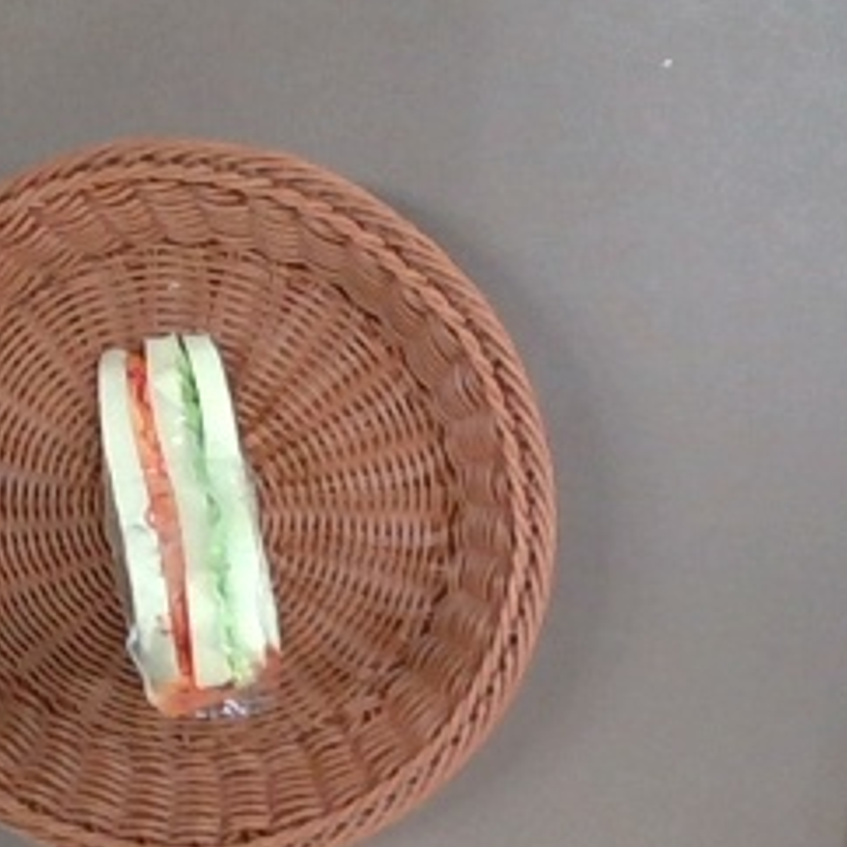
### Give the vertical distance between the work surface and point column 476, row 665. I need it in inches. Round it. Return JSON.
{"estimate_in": 2}

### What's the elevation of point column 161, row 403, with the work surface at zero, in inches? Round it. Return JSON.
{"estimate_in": 2}

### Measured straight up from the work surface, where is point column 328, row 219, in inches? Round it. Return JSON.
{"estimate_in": 2}

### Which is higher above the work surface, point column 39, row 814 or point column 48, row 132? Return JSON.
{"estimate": "point column 39, row 814"}

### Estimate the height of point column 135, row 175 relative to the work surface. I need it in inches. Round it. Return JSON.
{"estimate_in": 2}

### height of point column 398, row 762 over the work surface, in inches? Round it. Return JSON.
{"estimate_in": 2}

